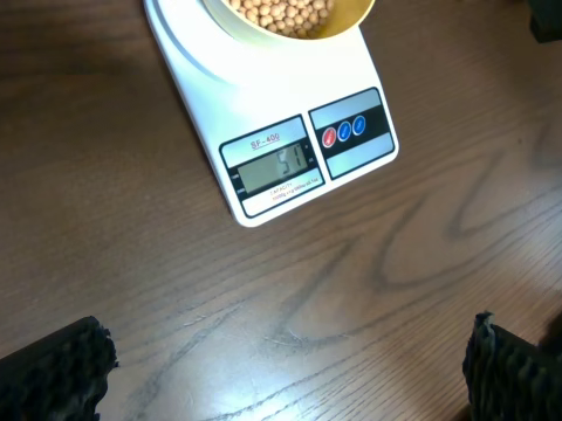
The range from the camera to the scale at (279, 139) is eleven inches.
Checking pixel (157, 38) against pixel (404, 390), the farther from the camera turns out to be pixel (404, 390).
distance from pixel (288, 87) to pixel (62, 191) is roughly seven inches
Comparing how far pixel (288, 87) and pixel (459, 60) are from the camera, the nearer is pixel (288, 87).
